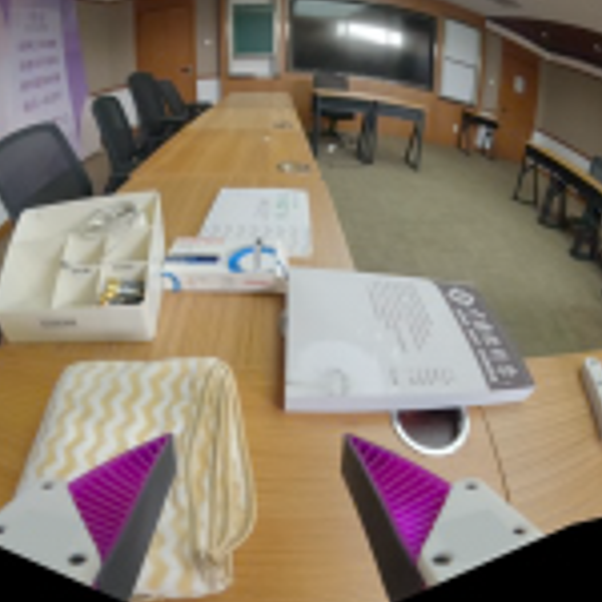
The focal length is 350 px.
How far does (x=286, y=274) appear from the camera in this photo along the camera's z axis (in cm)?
44.7

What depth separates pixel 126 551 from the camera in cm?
6.8

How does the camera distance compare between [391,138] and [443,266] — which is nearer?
[443,266]

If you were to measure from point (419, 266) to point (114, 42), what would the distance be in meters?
5.199

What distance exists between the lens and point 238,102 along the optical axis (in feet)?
6.737

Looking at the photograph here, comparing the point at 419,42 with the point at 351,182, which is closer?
the point at 351,182

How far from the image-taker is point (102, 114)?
1.265 m

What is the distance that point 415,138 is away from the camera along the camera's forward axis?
11.743 ft

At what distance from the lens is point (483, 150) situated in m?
5.259

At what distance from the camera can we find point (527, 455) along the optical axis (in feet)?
0.920

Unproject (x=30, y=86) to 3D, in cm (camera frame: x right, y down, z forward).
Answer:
(-249.0, -211.0, 206.4)

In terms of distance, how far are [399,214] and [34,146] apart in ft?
7.835

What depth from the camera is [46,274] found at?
37.9 cm

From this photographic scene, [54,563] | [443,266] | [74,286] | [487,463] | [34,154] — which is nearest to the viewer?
[54,563]

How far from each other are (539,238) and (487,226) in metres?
0.653

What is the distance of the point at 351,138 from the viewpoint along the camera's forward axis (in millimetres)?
4435

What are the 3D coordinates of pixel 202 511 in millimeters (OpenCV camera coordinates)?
(-58, 131, 184)

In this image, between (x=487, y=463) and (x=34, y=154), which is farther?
(x=34, y=154)

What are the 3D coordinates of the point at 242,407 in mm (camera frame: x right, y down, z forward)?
(-53, 100, 316)

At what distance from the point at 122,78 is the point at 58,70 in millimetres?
1743

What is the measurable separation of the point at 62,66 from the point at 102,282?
4.097m

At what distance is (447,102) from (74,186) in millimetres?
5700

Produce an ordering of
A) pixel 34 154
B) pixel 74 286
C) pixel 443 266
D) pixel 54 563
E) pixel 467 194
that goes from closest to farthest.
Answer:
pixel 54 563
pixel 74 286
pixel 34 154
pixel 443 266
pixel 467 194
